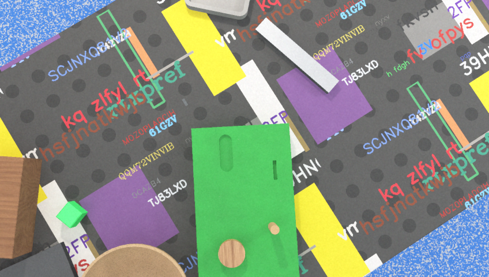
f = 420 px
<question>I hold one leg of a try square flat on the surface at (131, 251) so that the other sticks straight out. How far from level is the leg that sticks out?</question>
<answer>36 degrees</answer>
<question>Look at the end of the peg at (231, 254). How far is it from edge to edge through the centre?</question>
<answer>3 centimetres</answer>
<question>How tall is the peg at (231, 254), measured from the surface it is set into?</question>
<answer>1 centimetre</answer>
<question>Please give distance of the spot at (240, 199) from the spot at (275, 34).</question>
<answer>24 centimetres</answer>
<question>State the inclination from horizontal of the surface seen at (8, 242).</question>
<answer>0 degrees</answer>
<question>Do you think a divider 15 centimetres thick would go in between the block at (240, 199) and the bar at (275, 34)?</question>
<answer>no</answer>
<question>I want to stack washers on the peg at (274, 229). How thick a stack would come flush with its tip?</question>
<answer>4 centimetres</answer>
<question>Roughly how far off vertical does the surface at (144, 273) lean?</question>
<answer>90 degrees</answer>
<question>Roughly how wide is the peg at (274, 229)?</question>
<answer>1 centimetre</answer>
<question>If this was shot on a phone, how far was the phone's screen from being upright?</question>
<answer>85 degrees</answer>
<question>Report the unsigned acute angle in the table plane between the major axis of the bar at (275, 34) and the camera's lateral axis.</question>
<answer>41 degrees</answer>
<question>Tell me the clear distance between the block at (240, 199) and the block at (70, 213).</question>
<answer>15 centimetres</answer>
